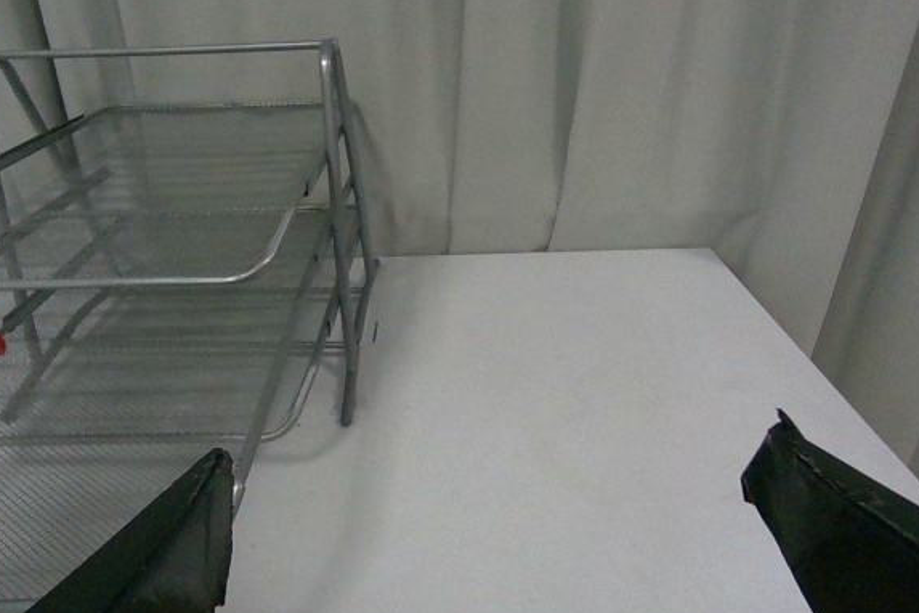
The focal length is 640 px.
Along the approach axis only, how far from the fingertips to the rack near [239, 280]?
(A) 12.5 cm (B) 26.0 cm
(B)

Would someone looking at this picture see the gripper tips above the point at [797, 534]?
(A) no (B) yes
(B)

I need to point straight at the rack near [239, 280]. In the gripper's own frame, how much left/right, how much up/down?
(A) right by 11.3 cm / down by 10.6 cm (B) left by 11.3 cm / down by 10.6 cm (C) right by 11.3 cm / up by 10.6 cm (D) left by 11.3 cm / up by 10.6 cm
(B)

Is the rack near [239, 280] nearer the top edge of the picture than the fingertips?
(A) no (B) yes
(B)

